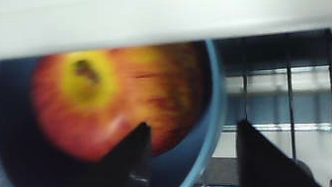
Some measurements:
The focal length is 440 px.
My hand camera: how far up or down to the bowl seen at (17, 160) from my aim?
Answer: Move 55 millimetres down.
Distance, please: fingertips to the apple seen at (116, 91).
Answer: Something like 63 millimetres.
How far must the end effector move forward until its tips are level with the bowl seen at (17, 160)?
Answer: Around 62 millimetres to go.
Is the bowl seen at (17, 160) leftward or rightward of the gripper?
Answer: From what I can see, left.
